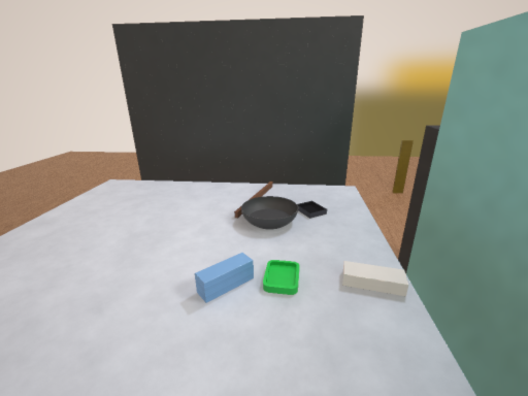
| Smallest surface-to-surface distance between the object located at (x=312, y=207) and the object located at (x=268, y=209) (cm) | 3 |
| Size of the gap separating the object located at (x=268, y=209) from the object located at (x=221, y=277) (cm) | 14 |
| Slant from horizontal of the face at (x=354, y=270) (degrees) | 2 |
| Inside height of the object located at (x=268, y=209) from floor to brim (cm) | 3 |
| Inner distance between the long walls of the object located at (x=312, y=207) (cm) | 5 |
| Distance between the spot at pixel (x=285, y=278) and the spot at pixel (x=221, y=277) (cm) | 12 |
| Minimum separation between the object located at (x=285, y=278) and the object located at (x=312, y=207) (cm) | 22 |
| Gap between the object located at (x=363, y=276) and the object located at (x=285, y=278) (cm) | 8 |
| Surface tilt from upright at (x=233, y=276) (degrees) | 0 |
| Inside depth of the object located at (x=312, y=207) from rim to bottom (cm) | 1 |
